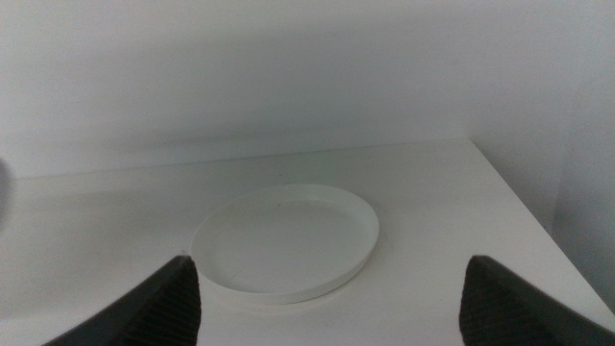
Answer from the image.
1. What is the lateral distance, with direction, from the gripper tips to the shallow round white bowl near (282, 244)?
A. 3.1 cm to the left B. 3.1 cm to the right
A
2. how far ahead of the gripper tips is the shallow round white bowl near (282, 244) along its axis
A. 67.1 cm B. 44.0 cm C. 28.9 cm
C
